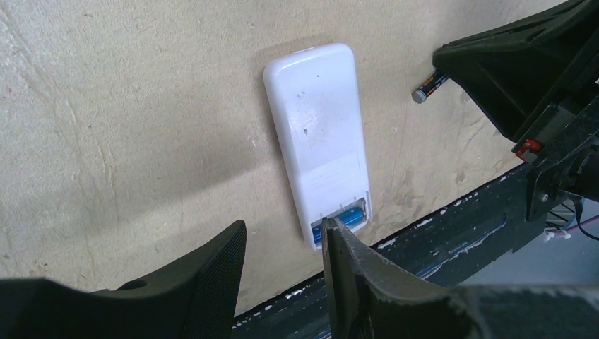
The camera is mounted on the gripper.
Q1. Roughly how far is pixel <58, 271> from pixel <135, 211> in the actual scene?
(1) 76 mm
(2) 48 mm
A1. 2

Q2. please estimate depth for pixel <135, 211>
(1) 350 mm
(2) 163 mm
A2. 2

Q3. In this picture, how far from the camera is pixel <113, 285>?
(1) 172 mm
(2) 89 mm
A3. 1

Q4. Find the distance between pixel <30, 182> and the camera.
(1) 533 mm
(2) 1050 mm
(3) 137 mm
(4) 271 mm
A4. 3

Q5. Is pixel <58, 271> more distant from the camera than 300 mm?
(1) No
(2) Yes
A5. 1

